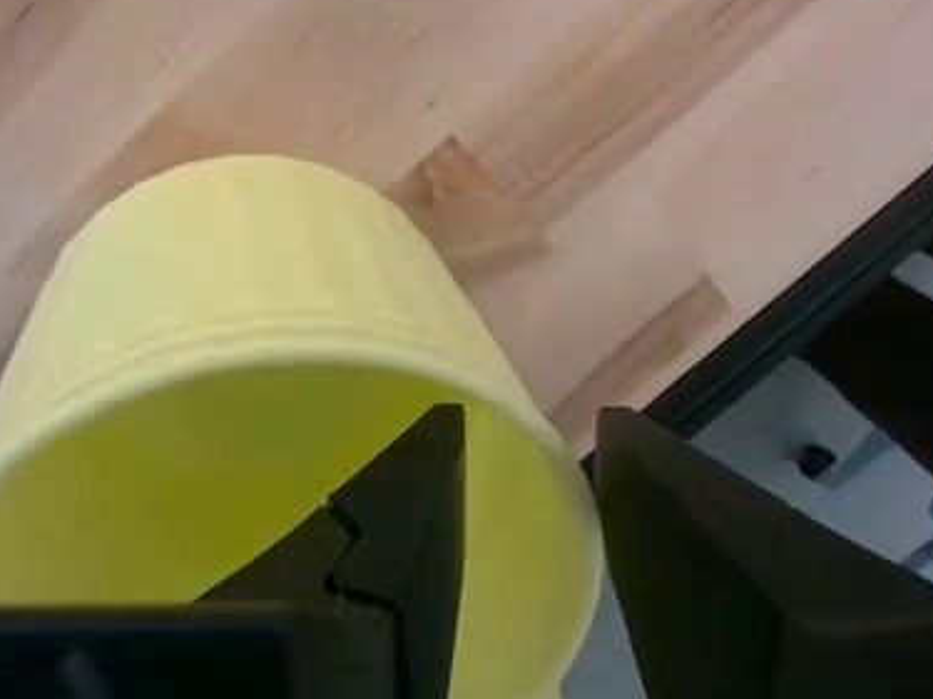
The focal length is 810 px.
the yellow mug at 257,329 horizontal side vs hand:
left
